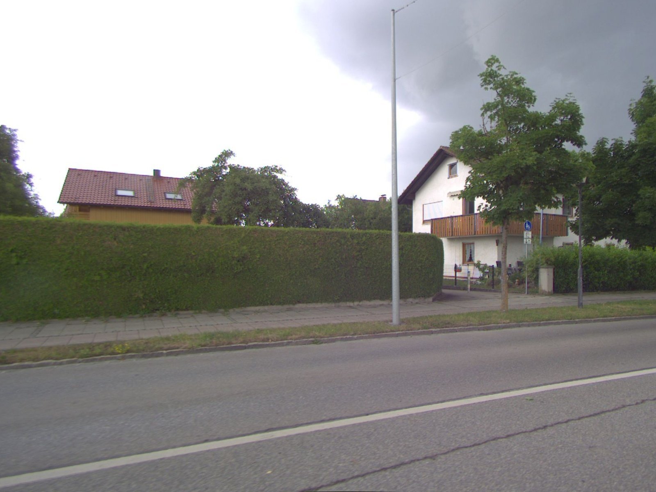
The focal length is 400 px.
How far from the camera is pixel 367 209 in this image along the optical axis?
123ft

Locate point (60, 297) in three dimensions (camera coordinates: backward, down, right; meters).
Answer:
(-8.83, 1.05, -5.61)

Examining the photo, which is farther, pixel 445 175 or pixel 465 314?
pixel 445 175

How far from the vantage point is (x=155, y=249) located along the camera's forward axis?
9328 millimetres

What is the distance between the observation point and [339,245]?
1160 cm

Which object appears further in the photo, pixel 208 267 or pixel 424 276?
pixel 424 276

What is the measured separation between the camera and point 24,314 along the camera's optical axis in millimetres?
8710

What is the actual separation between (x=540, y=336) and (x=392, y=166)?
4.69 metres

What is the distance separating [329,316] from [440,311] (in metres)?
2.99

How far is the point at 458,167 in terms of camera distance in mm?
25471

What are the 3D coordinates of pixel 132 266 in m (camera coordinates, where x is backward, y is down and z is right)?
(-9.17, 0.43, -4.30)

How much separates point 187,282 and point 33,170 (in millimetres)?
10414

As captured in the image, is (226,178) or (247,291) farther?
(226,178)

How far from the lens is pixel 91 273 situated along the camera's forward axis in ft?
29.2

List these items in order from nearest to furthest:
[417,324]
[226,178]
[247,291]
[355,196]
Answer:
[417,324] < [247,291] < [226,178] < [355,196]

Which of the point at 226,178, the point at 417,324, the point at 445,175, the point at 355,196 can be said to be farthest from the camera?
the point at 355,196

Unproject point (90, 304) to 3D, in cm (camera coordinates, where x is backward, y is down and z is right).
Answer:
(-908, 123, -515)

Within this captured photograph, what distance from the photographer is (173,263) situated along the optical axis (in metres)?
9.51

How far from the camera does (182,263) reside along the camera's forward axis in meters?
9.60

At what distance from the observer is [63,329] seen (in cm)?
832

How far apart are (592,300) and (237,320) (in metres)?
11.8

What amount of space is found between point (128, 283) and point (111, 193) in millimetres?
22878

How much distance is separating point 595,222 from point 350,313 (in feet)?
29.8
